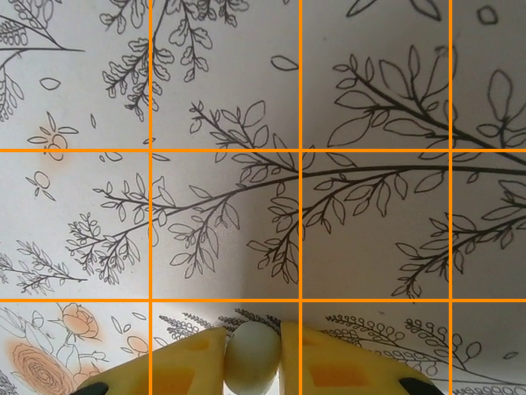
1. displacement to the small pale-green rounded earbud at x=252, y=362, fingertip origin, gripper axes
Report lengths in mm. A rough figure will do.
Right: 0 mm, down: 0 mm, back: 7 mm.
